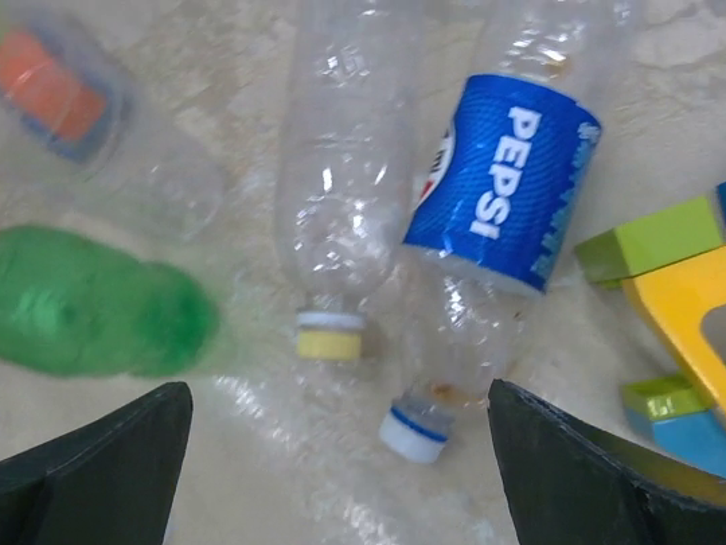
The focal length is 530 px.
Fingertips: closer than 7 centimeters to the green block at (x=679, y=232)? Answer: Nope.
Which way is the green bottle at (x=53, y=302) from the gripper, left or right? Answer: Left.
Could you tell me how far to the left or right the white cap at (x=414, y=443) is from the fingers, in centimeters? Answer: Right 3.3 centimeters.
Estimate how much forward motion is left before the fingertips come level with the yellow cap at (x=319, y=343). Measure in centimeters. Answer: 6.4 centimeters.
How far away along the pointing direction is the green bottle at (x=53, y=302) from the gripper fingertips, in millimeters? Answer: 44 millimeters.
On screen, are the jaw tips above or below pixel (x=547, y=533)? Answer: Above.
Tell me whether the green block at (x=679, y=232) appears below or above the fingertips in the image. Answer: Above.
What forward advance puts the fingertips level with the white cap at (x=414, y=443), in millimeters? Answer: 30 millimeters.
